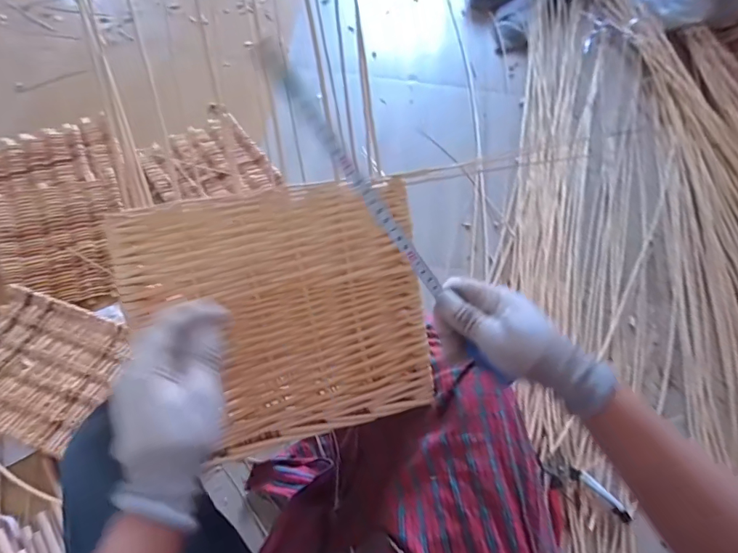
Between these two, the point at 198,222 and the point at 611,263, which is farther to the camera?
the point at 611,263

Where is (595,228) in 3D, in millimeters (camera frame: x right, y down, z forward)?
(544, -114, 1031)

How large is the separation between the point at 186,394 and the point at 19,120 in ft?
4.098

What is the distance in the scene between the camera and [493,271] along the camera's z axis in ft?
3.263

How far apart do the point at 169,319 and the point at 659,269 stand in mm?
1071

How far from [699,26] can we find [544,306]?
3.318ft

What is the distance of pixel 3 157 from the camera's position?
100.5 centimetres

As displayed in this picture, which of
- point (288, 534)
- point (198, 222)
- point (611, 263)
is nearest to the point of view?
point (198, 222)

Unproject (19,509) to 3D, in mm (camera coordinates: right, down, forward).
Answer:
(-598, 399, 737)

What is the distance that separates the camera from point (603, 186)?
1.094m

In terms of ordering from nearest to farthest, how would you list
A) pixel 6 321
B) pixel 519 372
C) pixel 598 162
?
pixel 519 372 → pixel 6 321 → pixel 598 162

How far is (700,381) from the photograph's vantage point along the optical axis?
0.908m

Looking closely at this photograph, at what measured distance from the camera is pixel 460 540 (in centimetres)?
44.5

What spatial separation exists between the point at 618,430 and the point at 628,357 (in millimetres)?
678

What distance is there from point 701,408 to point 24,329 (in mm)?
1374

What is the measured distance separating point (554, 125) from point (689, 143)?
1.107 feet

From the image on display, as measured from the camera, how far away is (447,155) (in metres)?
1.105

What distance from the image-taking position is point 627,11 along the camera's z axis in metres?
1.298

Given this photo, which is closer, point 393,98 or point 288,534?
point 288,534

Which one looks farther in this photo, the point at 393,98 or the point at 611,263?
the point at 393,98

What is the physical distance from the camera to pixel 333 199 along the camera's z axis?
47.1 centimetres

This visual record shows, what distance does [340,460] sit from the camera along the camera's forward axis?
0.800m

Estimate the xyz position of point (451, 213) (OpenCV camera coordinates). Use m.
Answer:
(0.201, -0.153, 1.049)
